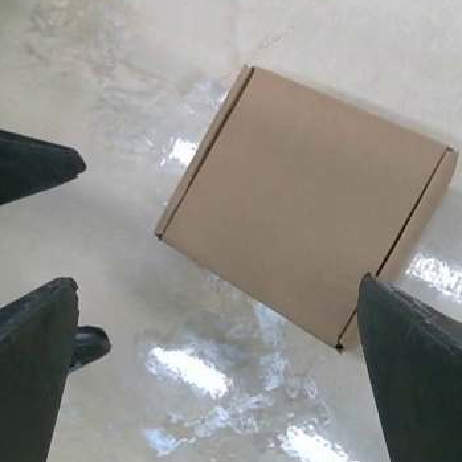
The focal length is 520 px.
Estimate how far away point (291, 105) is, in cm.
25.3
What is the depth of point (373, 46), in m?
0.307
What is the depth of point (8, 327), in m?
0.103
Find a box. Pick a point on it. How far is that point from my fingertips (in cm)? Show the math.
Where the fingertips would meet: at (214, 288), depth ~ 14.9 cm
Box: at (305, 193), depth ~ 24.3 cm
Ahead = object depth - fingertip depth = 24.3 - 14.9 = 9.4 cm
Right of the fingertips ~ 4.1 cm
Down from the fingertips ~ -3.2 cm
Total distance = sqrt(ahead**2 + right**2 + down**2) = sqrt(9.4**2 + 4.1**2 + (-3.2)**2) = 10.7 cm
